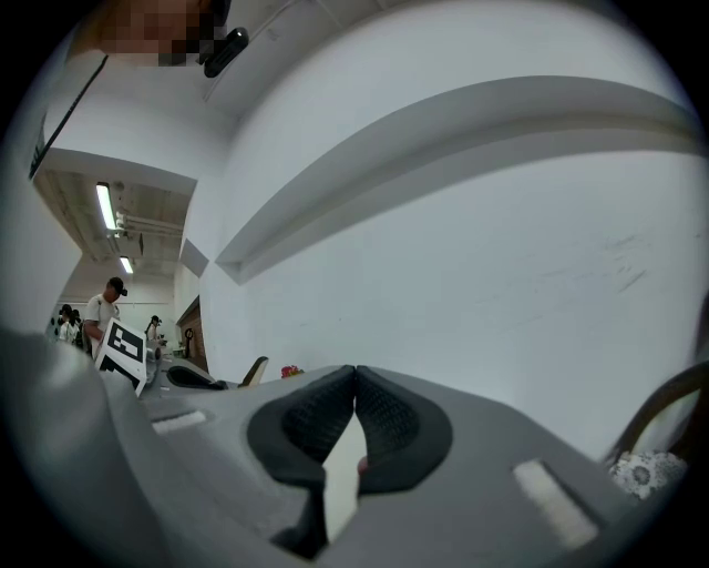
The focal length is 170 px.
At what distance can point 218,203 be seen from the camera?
2.969 ft

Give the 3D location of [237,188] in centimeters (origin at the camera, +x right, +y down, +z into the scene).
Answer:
(-63.6, -50.5, 71.8)

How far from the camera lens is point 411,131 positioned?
0.345 meters

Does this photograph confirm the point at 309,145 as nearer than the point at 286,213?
Yes

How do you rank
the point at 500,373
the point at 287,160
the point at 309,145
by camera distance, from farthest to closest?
1. the point at 287,160
2. the point at 309,145
3. the point at 500,373

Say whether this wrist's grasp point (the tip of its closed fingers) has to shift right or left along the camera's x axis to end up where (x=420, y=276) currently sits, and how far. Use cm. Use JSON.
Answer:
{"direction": "right", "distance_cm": 17.2}

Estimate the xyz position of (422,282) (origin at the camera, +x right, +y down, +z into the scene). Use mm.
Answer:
(170, 1, 409)

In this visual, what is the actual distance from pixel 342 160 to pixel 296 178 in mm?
152

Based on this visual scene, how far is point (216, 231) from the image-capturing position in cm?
84.8

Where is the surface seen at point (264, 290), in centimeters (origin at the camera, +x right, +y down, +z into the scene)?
(-46.5, 4.1, 78.4)

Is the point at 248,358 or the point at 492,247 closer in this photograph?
the point at 492,247

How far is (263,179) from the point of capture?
0.556 meters

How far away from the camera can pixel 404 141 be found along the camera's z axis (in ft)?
1.245

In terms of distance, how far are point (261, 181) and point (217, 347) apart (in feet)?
2.926

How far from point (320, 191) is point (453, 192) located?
0.425 meters

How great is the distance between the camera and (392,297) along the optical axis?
1.468 ft

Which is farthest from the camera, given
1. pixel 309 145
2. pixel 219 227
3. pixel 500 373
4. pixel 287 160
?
pixel 219 227

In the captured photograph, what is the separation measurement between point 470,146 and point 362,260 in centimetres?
46.7

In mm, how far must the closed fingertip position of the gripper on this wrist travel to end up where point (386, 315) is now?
361

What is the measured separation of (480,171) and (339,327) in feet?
2.025

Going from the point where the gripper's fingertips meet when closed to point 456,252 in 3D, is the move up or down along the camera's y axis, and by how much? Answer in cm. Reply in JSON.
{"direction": "up", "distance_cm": 12.5}

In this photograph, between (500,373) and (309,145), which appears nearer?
(500,373)

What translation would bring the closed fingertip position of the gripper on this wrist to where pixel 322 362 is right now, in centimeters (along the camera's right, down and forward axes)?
(-11.2, 23.5, 45.5)

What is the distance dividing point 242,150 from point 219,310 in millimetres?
1041

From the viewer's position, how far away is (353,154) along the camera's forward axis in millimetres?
409

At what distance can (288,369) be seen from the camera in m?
0.523

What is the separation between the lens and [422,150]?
0.411 metres
